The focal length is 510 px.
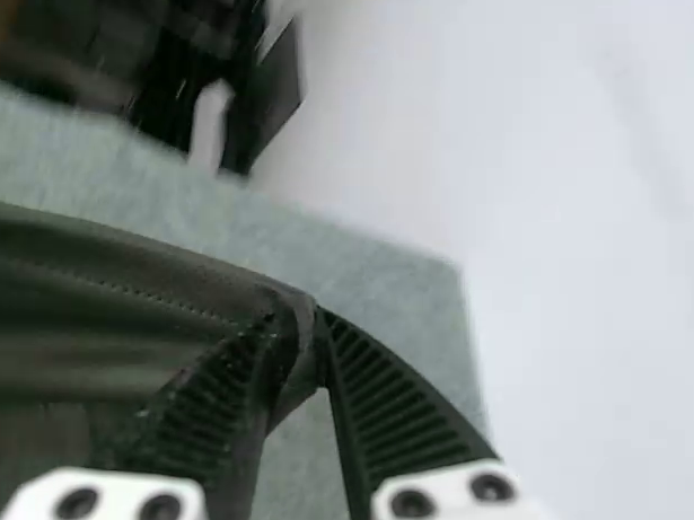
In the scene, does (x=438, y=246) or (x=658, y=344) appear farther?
(x=438, y=246)

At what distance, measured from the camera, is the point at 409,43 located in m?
0.74

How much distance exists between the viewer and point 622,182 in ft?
1.48

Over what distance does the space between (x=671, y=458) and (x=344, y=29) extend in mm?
776

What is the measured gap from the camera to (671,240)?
0.41 m

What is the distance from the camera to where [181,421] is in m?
0.09

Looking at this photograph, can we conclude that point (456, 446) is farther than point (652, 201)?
No

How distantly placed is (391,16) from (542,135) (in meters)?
0.38

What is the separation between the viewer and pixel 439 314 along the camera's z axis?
53.1cm

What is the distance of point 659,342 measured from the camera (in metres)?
0.41

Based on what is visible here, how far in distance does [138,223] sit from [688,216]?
16.64 inches

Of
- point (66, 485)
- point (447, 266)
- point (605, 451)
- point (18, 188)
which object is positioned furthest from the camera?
point (447, 266)

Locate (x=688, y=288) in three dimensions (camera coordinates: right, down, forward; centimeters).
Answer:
(25.7, 2.1, 39.3)

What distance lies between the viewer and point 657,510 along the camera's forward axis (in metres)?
0.38

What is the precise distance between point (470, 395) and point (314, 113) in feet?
1.92

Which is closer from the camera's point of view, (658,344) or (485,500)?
(485,500)

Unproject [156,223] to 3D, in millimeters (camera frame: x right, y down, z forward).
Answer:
(-150, -28, 399)

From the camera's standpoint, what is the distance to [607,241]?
1.484ft

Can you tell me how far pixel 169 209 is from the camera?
16.22 inches

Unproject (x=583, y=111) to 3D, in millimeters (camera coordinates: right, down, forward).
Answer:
(226, -142, 494)

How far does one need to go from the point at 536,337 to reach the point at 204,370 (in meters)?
0.44

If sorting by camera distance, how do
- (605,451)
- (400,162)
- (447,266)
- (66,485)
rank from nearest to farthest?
(66,485) < (605,451) < (447,266) < (400,162)

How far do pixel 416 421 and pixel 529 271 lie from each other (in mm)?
448
